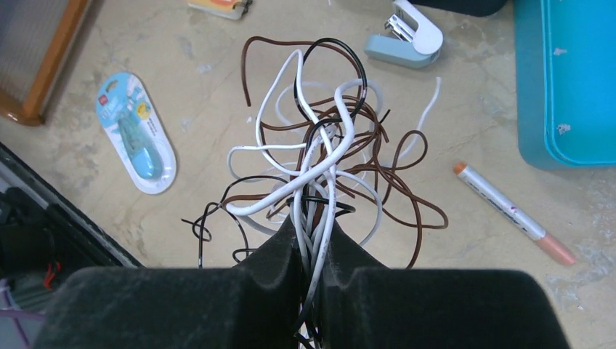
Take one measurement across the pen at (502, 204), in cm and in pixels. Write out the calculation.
True size ≈ 12.4 cm
Endpoints: (457, 165), (571, 263)
Apparent size = √((571 - 457)² + (263 - 165)²) = 150 px
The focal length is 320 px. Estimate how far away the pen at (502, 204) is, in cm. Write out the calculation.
Depth = focal length · true size / apparent size = 320 · 12.4 / 150 = 26.5 cm
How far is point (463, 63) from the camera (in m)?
0.30
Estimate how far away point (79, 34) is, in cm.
42.4
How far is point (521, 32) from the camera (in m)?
0.27
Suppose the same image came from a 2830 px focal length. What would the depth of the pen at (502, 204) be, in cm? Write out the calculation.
Depth = focal length · true size / apparent size = 2830 · 12.4 / 150 = 233.9 cm
